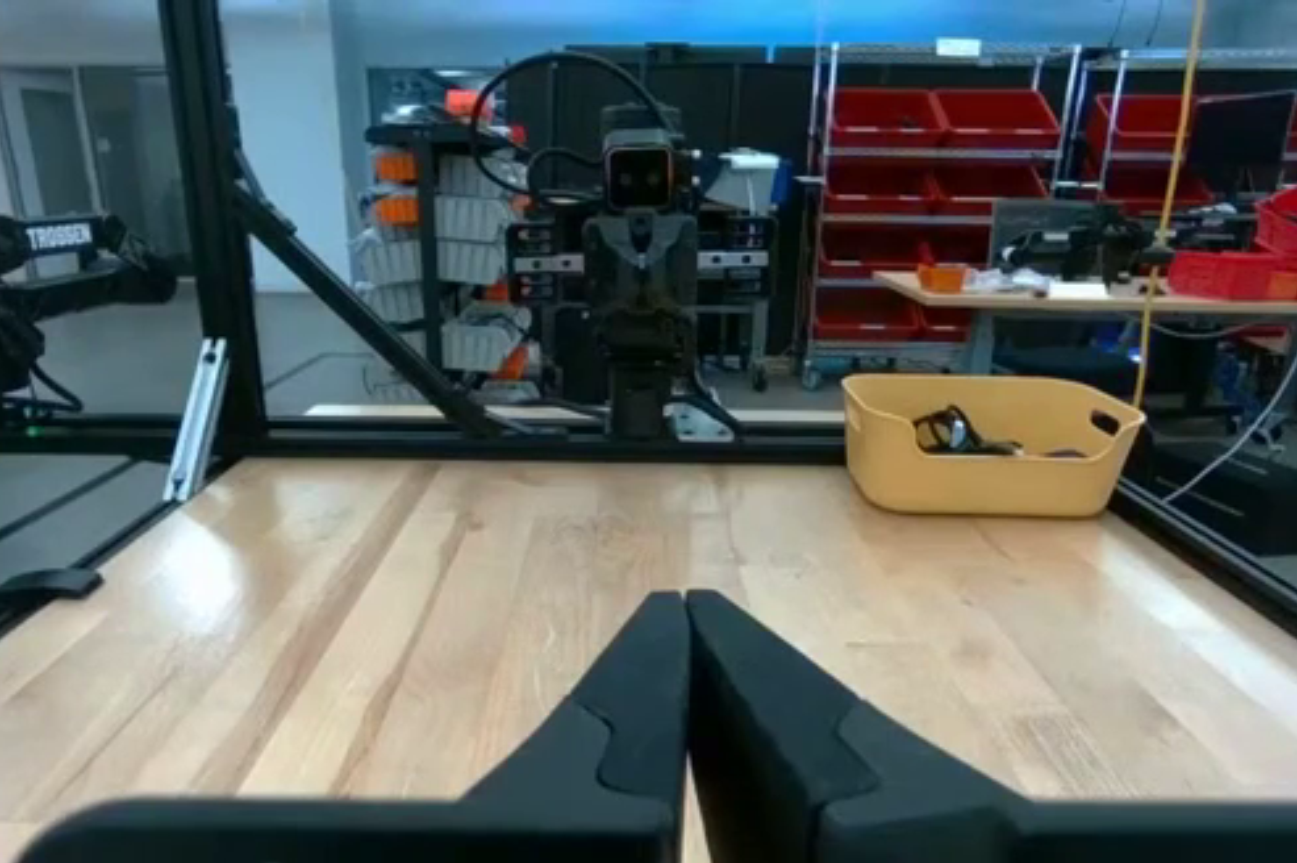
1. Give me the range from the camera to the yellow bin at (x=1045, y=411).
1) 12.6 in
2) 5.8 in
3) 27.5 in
3
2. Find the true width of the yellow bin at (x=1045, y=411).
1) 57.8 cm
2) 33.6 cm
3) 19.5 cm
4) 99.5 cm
3
